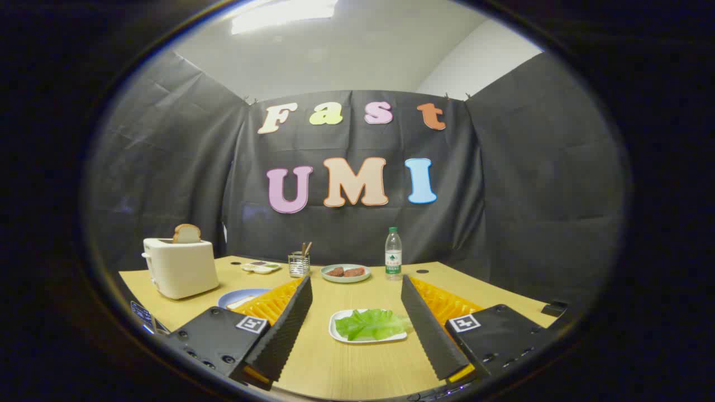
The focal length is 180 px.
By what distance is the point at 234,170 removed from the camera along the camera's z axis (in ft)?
3.50

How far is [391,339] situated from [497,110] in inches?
53.93

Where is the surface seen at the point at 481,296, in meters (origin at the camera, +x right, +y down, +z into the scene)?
(0.357, 0.306, 0.404)

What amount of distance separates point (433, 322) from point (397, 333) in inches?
11.20

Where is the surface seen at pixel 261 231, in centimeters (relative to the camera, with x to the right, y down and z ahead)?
(-65.8, 17.6, 105.4)

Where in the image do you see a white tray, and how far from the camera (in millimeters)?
[335,334], 279 millimeters

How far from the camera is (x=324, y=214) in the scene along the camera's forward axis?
3.555 feet

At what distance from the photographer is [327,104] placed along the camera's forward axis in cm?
115.4

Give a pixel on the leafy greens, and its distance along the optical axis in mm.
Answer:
(371, 324), 295 mm

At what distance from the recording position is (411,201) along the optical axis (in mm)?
1037

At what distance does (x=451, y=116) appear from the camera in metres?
1.05

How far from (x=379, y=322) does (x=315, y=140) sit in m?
1.19

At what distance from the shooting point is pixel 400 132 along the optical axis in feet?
3.59

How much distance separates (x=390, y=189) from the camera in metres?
1.07

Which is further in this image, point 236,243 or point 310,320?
point 236,243

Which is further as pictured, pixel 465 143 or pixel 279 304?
pixel 465 143

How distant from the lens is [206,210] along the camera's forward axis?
857 millimetres

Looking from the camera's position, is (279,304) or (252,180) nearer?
(279,304)

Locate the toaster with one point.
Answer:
(180, 268)

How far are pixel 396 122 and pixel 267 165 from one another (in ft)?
3.12
